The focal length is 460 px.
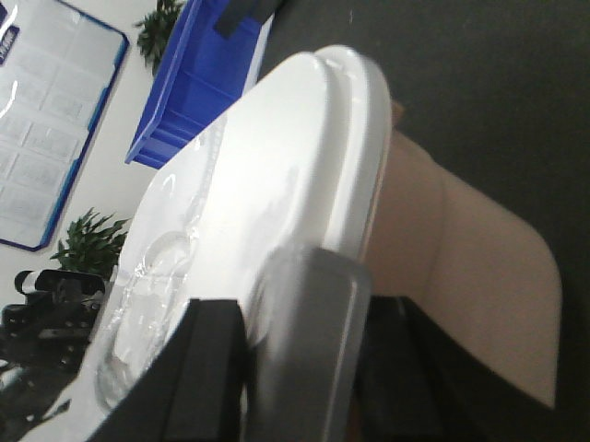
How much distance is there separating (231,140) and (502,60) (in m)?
0.201

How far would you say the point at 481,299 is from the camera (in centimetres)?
16.0

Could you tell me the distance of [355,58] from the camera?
132mm

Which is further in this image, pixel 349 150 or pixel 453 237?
pixel 453 237

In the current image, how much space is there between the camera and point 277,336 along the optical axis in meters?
0.090

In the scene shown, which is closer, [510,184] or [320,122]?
[320,122]

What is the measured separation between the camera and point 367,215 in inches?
4.36

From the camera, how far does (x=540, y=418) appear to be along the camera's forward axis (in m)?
0.068

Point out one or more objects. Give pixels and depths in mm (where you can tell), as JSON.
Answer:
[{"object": "blue-framed poster", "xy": [46, 120]}, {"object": "large blue bin", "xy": [193, 83], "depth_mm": 912}]

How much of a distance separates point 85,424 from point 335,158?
0.155 m

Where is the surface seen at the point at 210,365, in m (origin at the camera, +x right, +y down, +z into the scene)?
(-0.015, 0.028, 0.082)

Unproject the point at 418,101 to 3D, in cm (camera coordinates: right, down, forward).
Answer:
(10.0, -8.3, 36.4)

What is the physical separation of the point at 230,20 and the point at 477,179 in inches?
31.91

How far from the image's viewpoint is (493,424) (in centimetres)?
6.5

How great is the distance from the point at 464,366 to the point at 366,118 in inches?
2.49

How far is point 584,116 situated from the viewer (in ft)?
0.768

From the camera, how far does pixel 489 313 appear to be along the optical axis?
160 mm

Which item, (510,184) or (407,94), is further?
(407,94)
